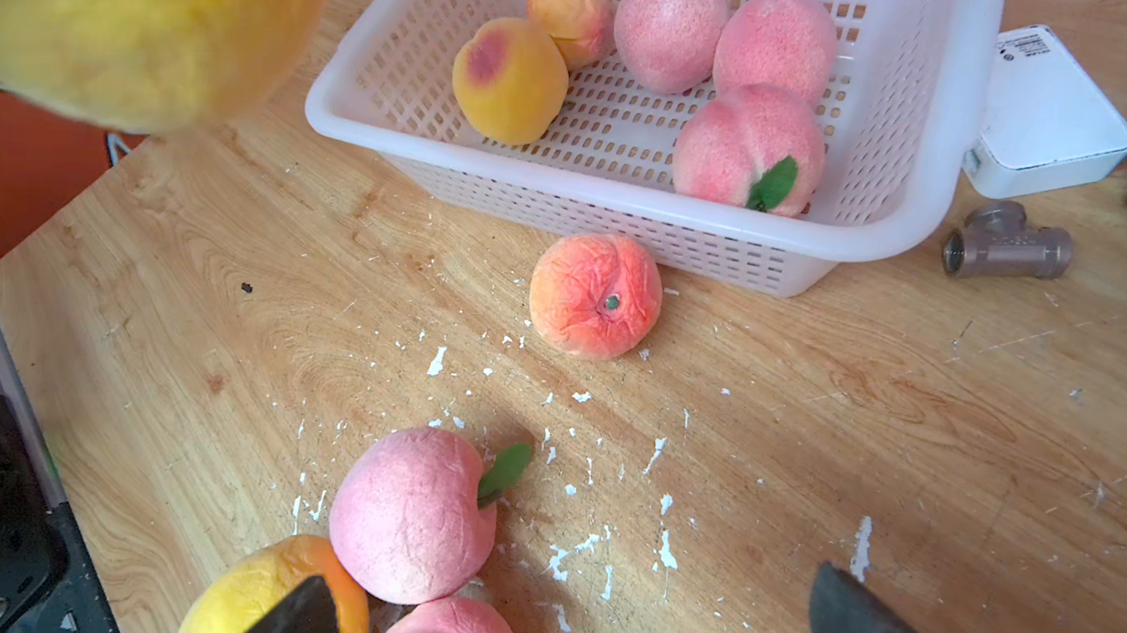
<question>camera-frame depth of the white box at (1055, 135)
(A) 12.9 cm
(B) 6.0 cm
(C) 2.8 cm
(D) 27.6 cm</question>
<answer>(D) 27.6 cm</answer>
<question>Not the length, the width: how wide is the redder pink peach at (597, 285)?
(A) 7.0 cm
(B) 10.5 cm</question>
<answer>(A) 7.0 cm</answer>
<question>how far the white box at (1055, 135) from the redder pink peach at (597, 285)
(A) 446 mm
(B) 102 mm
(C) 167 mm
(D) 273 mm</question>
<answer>(D) 273 mm</answer>
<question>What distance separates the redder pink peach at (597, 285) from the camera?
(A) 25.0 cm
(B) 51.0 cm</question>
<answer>(A) 25.0 cm</answer>
